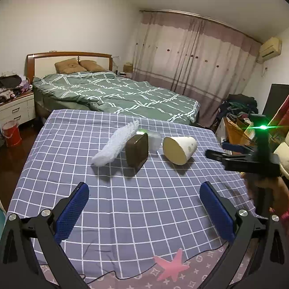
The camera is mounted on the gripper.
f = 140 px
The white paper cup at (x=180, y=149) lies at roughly 32.0 centimeters from the camera.
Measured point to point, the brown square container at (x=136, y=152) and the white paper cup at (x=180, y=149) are 11.0 centimeters apart.
